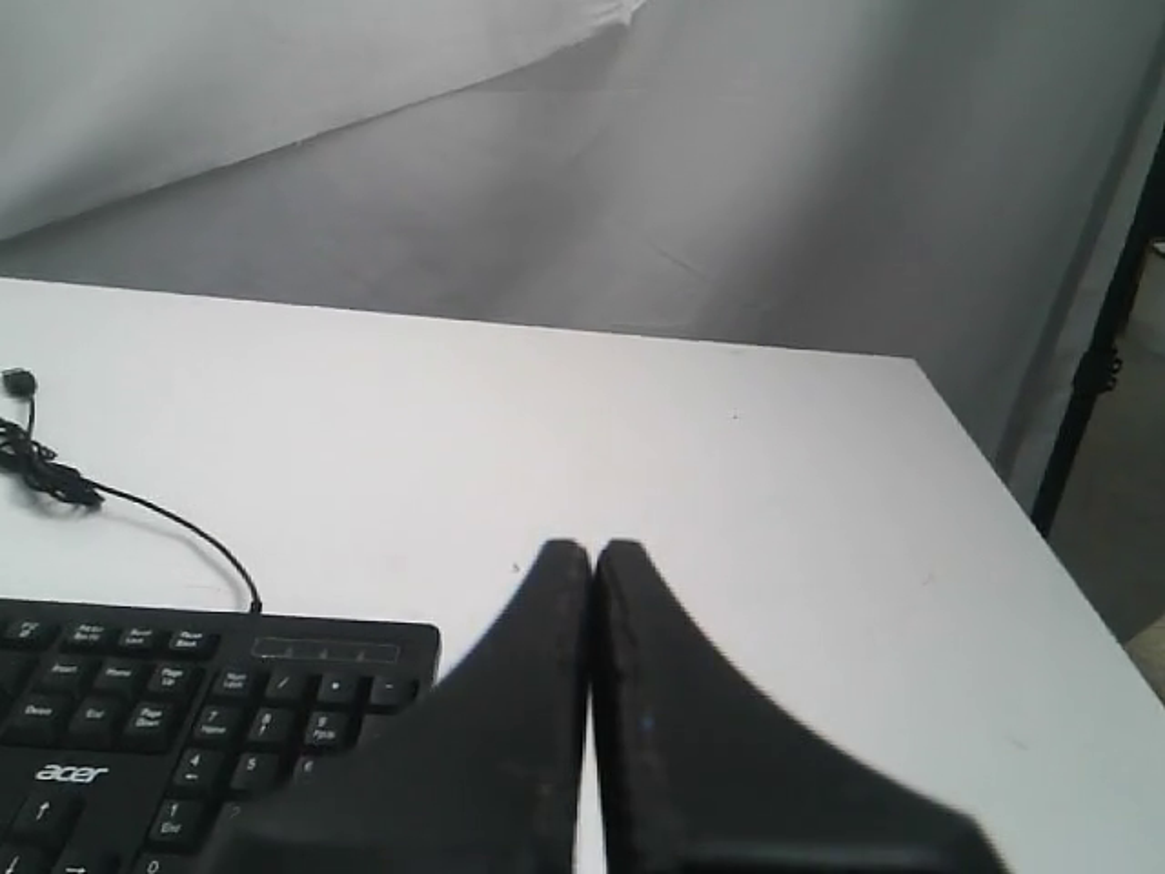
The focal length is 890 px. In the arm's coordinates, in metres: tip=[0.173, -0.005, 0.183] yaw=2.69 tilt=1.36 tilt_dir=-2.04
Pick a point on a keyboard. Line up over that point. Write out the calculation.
Keyboard: pixel (151, 720)
Going straight down, the gripper lands: below the picture
Error right in the picture: about -0.145 m
Error up in the picture: about 0.140 m
Picture right, in the arm's axes = (cos(yaw), sin(yaw)) = (cos(2.69), sin(2.69)) = (-0.900, 0.436)
Picture up, in the arm's axes = (-sin(yaw), cos(yaw)) = (-0.436, -0.900)
Move = error right * picture right + error up * picture up = -0.145 * (-0.900, 0.436) + 0.140 * (-0.436, -0.900) = (0.069, -0.189) m
New position = tip + move = (0.173, -0.005) + (0.069, -0.189) = (0.242, -0.194) m
Length of the move = sqrt(0.069^2 + (-0.189)^2) = 0.201 m
Already lined up (within 0.02 m)? 0.201 >= 0.02, so no
